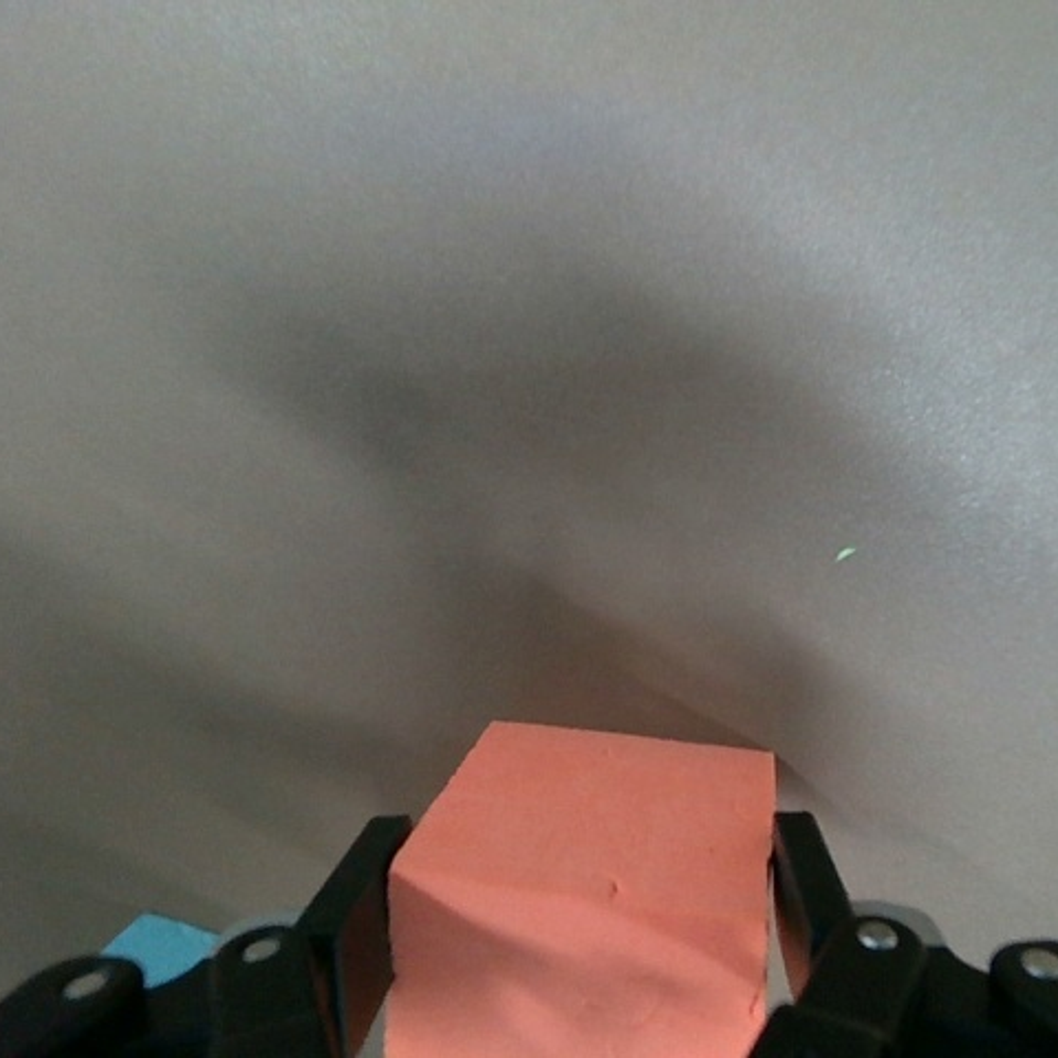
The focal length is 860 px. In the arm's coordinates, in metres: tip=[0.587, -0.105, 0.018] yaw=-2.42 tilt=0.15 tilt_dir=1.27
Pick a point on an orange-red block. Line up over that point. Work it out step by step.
Orange-red block: pixel (589, 893)
Going straight down, the gripper lands at: (592, 843)
Gap right in the picture ≈ 0.006 m
Gap up in the picture ≈ 0.013 m (measured in the arm's xy plane; from this camera angle, the point appears below the landing spot)
Picture right, in the arm's axes = (cos(yaw), sin(yaw)) = (cos(-2.42), sin(-2.42)) = (-0.751, -0.661)
Picture up, in the arm's axes = (-sin(yaw), cos(yaw)) = (0.661, -0.751)
Move = gap right × picture right + gap up × picture up = 0.006 × (-0.751, -0.661) + 0.013 × (0.661, -0.751) = (0.004, -0.014) m
Target = tip + move = (0.587, -0.105) + (0.004, -0.014) = (0.591, -0.119) m
Distance to move = √(0.004² + (-0.014)²) = 0.015 m
Lined up to begin with (within 0.02 m)? 0.015 < 0.02, so yes
